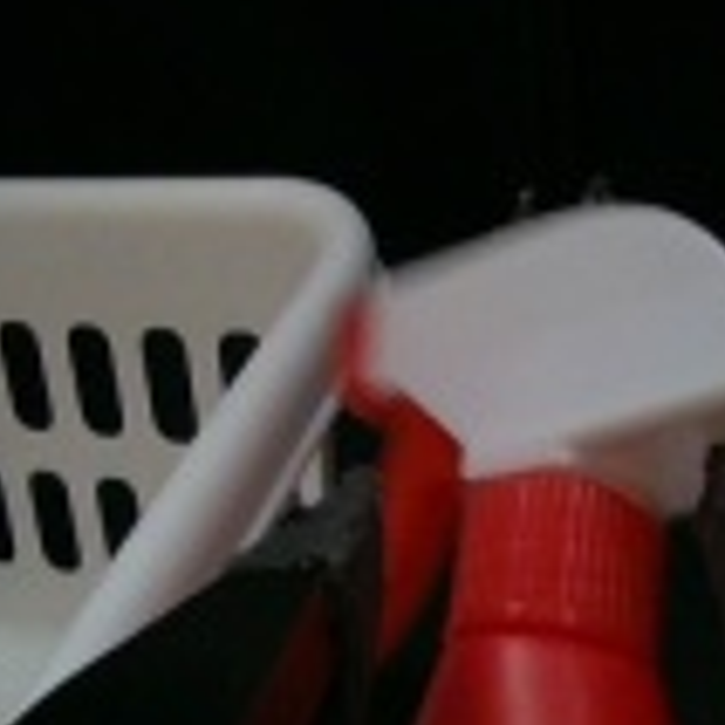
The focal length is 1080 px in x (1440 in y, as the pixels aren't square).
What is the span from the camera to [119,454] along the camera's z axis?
31.6 cm

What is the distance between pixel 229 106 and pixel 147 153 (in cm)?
5.3

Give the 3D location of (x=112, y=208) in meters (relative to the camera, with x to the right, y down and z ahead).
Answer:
(-0.064, -0.030, 0.288)

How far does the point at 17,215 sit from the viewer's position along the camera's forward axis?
0.300 meters

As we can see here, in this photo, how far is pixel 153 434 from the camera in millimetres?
309

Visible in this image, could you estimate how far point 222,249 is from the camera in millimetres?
280

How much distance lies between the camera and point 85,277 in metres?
0.299

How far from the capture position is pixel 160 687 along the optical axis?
0.302 feet

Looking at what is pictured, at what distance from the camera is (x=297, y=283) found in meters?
0.275

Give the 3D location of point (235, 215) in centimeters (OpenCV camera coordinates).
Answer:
(-3.1, -2.7, 27.4)

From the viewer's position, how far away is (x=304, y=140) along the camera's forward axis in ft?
1.562

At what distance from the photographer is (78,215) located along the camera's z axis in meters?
0.292

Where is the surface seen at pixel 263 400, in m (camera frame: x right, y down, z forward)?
(-0.020, 0.006, 0.229)
